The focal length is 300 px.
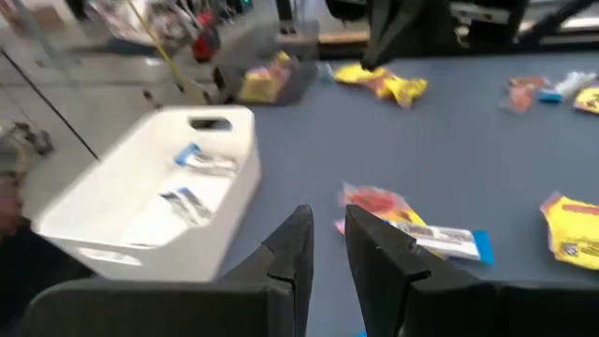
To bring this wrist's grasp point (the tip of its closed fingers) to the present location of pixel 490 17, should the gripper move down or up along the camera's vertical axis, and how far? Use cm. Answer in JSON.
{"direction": "up", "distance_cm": 14.8}

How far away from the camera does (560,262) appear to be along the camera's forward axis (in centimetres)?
24.4

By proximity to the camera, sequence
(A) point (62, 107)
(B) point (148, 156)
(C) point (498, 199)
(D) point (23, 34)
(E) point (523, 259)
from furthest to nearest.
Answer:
(D) point (23, 34) → (A) point (62, 107) → (B) point (148, 156) → (C) point (498, 199) → (E) point (523, 259)

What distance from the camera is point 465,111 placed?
0.420 meters

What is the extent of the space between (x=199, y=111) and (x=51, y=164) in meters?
2.332

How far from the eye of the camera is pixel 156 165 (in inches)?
14.70

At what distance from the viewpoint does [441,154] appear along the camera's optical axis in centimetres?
36.1

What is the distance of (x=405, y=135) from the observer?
39.9 cm

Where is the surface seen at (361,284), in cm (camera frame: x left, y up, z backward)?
(-1.7, -3.2, -8.6)

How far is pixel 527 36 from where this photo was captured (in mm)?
517

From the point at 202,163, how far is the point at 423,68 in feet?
1.341

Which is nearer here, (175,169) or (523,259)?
(523,259)

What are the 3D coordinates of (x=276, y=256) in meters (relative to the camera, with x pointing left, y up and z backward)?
(0.006, -0.019, -0.068)

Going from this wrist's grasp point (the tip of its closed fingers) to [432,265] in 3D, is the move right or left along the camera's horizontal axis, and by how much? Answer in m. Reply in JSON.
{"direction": "right", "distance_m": 0.018}

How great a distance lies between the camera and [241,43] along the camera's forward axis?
0.563m

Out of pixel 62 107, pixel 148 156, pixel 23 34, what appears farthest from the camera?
pixel 23 34

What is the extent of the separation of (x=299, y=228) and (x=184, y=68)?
313.9 cm

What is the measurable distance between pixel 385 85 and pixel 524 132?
19.8 cm

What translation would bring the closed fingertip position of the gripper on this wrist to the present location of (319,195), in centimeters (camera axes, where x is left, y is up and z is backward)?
(-1.0, -0.7, -23.0)

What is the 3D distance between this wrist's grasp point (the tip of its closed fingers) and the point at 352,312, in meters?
0.160

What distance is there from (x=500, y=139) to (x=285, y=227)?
0.378 metres

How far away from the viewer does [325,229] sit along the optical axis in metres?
0.302

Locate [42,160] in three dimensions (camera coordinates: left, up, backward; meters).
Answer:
(1.830, 0.078, -2.115)

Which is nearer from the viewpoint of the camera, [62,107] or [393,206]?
[393,206]

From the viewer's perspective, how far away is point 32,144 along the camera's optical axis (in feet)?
7.313

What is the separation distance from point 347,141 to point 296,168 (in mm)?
82

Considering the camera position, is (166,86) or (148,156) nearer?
(148,156)
